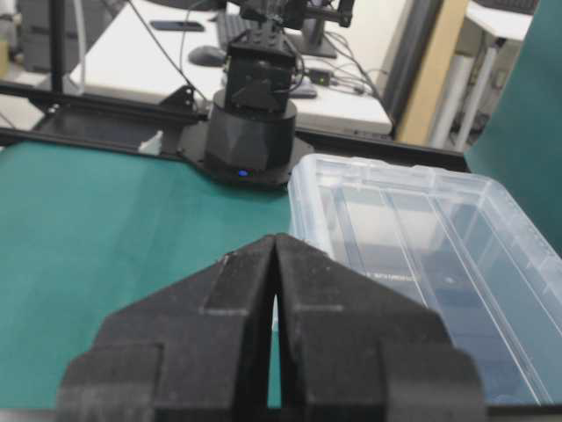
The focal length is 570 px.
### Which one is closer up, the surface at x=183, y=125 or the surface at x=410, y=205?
The surface at x=410, y=205.

